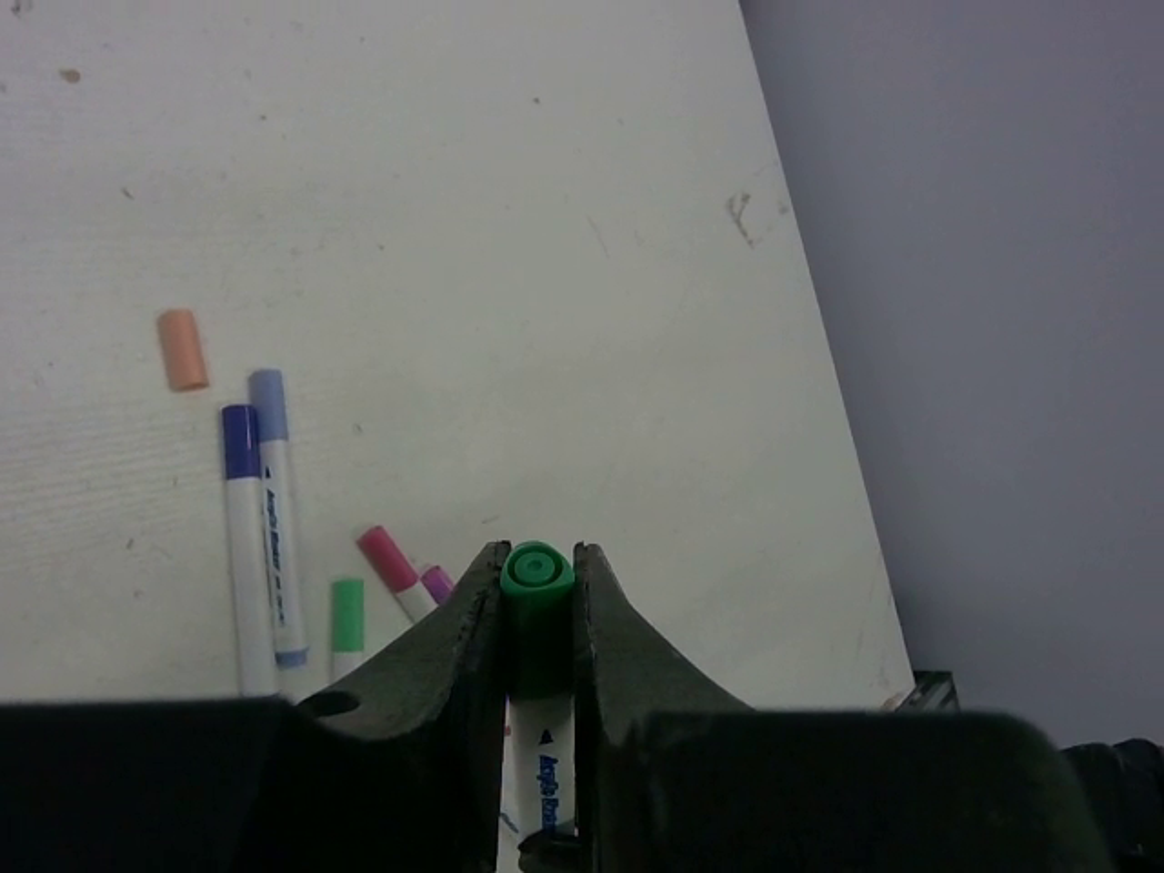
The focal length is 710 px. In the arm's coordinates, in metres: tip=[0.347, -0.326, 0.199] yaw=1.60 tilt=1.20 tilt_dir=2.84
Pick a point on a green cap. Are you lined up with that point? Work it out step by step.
Green cap: at (537, 575)
Spot straight below the gripper: (273, 586)
Gap right in the picture ≈ -0.017 m, after correcting for the viewing angle (in raw pixels, the point is right of the landing spot)
Gap up in the picture ≈ -0.005 m
Picture right, in the arm's axes = (cos(yaw), sin(yaw)) = (cos(1.60), sin(1.60)) = (-0.029, 1.000)
Picture up, in the arm's axes = (-sin(yaw), cos(yaw)) = (-1.000, -0.029)
Move = gap right × picture right + gap up × picture up = -0.017 × (-0.029, 1.000) + (-0.005) × (-1.000, -0.029) = (0.005, -0.017) m
New position = tip + move = (0.347, -0.326) + (0.005, -0.017) = (0.352, -0.343) m
Distance to move = √(0.005² + (-0.017)²) = 0.018 m
Lined up (within 0.02 m)? 0.018 < 0.02, so yes
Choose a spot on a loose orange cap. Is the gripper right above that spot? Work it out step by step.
Loose orange cap: at (182, 348)
Spot straight below the gripper: (273, 586)
Gap right in the picture ≈ -0.045 m
Gap up in the picture ≈ 0.089 m
Picture right, in the arm's axes = (cos(yaw), sin(yaw)) = (cos(1.60), sin(1.60)) = (-0.029, 1.000)
Picture up, in the arm's axes = (-sin(yaw), cos(yaw)) = (-1.000, -0.029)
Move = gap right × picture right + gap up × picture up = -0.045 × (-0.029, 1.000) + 0.089 × (-1.000, -0.029) = (-0.088, -0.048) m
New position = tip + move = (0.347, -0.326) + (-0.088, -0.048) = (0.259, -0.374) m
Distance to move = √((-0.088)² + (-0.048)²) = 0.100 m
Lined up (within 0.02 m)? 0.100 ≥ 0.02, so no
